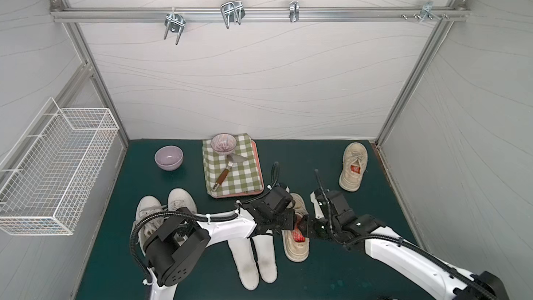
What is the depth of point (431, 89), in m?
0.941
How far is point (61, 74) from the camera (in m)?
0.823
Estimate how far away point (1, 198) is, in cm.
58.3
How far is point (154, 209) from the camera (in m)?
0.928
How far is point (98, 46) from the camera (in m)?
0.911
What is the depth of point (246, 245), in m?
0.904
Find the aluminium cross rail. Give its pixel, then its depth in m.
(57, 15), 0.785 m
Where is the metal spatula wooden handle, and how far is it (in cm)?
(232, 158), 118.3 cm
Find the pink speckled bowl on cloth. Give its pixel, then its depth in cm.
(222, 143), 119.2 cm
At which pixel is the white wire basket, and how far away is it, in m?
(43, 186), 0.694 m
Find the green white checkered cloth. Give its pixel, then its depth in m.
(243, 177), 1.105 m
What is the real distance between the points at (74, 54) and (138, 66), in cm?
20.2
